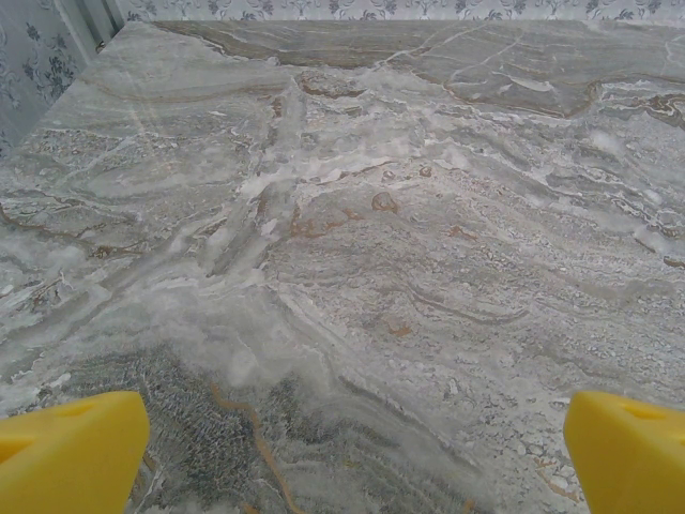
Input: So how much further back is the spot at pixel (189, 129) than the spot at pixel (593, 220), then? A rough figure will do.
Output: 0.06 m
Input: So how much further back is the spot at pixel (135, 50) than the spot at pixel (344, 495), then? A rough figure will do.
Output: 0.20 m
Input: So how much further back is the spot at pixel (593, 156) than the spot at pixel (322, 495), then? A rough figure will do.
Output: 0.10 m
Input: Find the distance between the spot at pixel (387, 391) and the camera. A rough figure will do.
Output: 0.16 m
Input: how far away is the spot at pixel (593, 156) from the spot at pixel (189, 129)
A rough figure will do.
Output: 0.25 m
